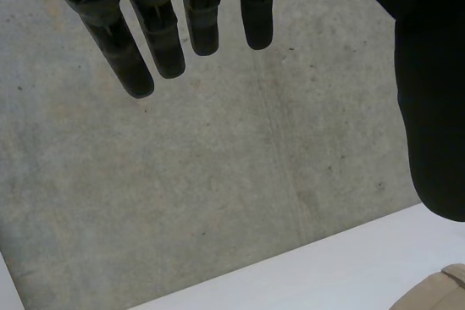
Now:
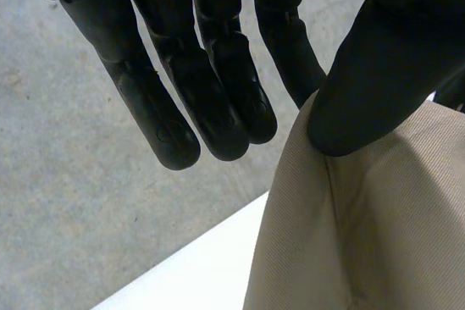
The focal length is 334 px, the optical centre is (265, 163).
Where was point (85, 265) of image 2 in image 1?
[152, 262]
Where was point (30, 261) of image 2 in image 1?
[111, 247]
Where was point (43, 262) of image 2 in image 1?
[121, 250]
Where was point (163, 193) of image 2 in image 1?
[232, 216]
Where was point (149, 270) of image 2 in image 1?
[203, 282]
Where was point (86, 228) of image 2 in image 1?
[161, 231]
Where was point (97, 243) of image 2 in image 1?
[167, 246]
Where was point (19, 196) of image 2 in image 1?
[117, 191]
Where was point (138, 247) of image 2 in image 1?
[199, 259]
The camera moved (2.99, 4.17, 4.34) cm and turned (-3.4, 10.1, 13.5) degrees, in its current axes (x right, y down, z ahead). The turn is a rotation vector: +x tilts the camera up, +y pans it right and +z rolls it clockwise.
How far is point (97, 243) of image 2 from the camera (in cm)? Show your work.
In image 1: (167, 246)
Lens distortion: small
Corrected for the turn = (167, 246) rotated by (3.4, -10.1, -13.5) degrees = (123, 259)
Shift in x = 123 - 97 = 26 px
Pixels from centre = 123 - 265 = -142 px
Depth = (focal length · move right - pixels from centre · move ahead) / shift = (334 · 2.99 - (-142) · 4.34) / 26 = (998.66 - (-616.28)) / 26 = 1614.94 / 26 = 62.1 cm
